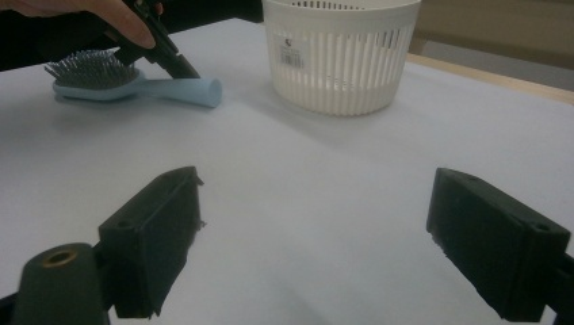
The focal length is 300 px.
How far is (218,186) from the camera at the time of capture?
0.755ft

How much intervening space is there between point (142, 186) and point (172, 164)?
32 millimetres

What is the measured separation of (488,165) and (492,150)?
0.078ft

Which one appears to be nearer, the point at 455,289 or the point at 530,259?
the point at 530,259

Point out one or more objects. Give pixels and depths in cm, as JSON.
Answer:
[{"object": "light blue hairbrush", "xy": [136, 84], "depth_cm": 34.7}]

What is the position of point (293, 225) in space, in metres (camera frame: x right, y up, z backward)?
(0.004, -0.043, -0.199)

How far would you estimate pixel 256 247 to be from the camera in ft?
0.61

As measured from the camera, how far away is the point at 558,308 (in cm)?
6.3

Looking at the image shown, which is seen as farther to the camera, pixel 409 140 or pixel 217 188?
pixel 409 140

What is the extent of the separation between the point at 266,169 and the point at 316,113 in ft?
0.33

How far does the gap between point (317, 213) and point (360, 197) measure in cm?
3.6

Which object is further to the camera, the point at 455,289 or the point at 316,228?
the point at 316,228

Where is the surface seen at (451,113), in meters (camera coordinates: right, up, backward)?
(0.172, 0.051, -0.306)

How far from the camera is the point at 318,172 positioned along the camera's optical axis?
24.0 cm

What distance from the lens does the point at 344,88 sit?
28.4 centimetres

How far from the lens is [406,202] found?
0.696 feet

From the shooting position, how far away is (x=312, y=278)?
17.0 cm

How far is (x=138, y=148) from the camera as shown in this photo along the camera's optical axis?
0.27 m
